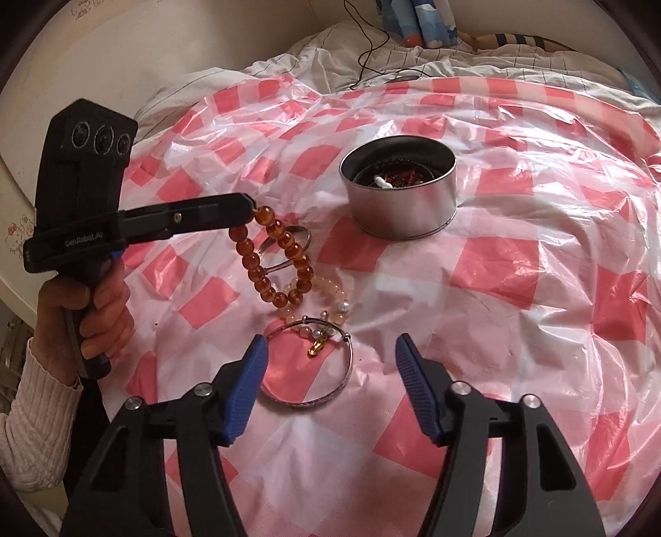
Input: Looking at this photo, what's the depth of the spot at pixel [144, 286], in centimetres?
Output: 25.8 centimetres
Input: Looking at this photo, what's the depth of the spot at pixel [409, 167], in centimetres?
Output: 21.4 centimetres
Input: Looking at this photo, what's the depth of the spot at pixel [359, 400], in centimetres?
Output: 13.2 centimetres
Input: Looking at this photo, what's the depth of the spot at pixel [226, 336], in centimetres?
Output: 18.3 centimetres
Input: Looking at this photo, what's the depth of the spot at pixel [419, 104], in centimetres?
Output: 32.1 centimetres
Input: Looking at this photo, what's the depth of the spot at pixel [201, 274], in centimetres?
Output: 25.6 centimetres
